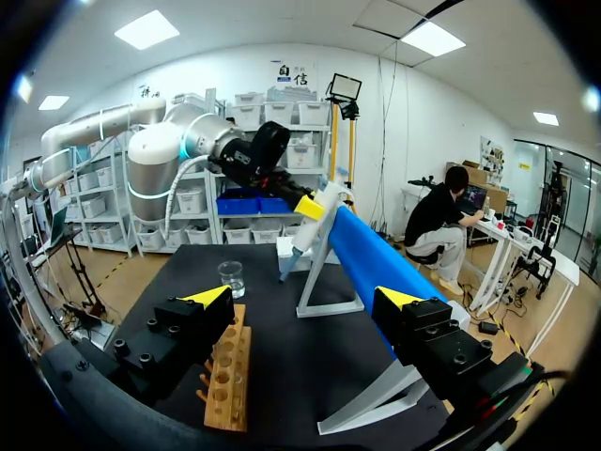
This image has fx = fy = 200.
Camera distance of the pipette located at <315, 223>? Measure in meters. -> 0.303 m
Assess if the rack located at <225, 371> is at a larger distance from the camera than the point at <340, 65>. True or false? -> false
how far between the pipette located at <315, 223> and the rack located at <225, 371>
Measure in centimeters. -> 26.6 cm
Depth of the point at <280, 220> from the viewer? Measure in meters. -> 2.282 m
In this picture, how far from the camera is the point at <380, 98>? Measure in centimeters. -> 213.3 cm
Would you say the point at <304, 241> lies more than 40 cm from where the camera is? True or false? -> false
